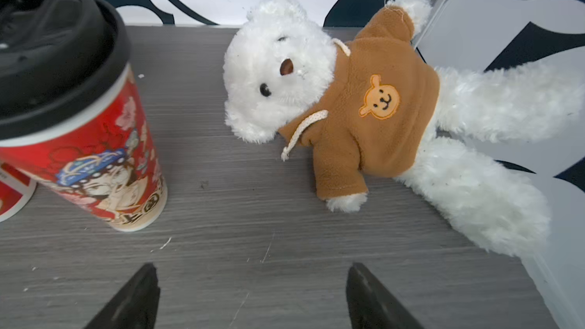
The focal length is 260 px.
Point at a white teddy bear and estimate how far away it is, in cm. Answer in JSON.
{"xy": [358, 100], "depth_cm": 24.0}
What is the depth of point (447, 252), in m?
0.24
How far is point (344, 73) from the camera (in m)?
0.25
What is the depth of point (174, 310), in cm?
20.8
